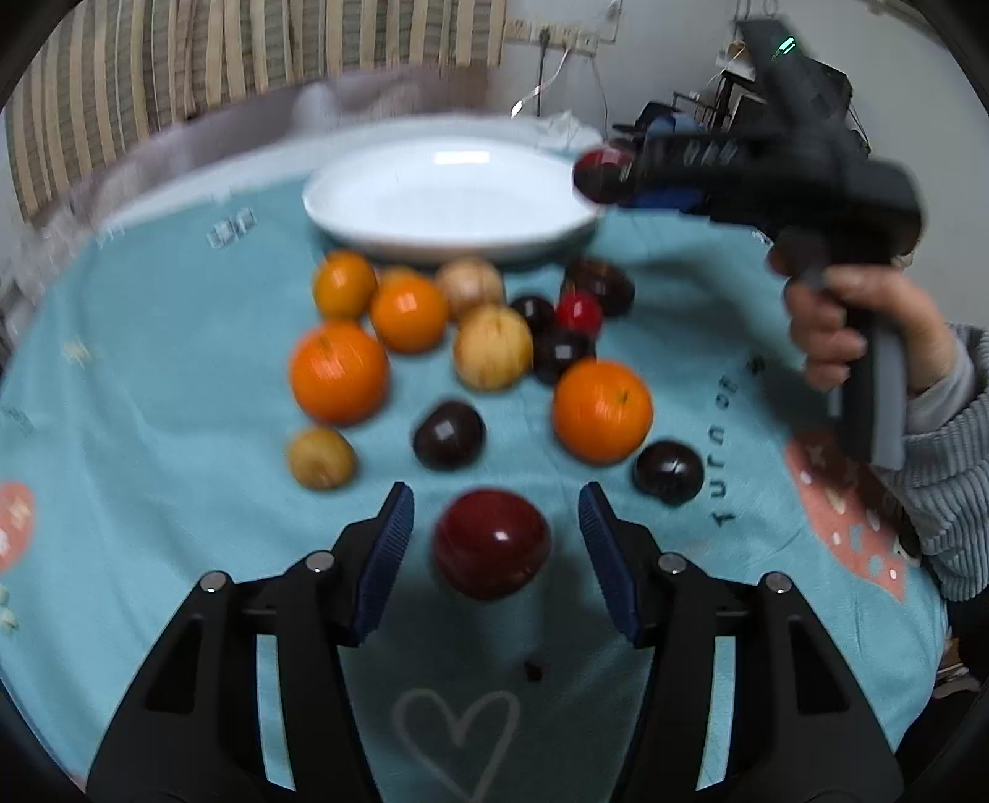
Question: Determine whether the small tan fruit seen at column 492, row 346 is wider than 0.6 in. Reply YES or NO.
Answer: YES

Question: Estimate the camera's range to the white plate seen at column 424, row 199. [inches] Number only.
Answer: 12.2

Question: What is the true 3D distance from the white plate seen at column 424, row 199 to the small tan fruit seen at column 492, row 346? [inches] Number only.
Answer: 8.7

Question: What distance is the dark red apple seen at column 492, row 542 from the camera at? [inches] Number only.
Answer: 4.2

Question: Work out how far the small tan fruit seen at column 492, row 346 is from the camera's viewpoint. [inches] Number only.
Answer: 6.5

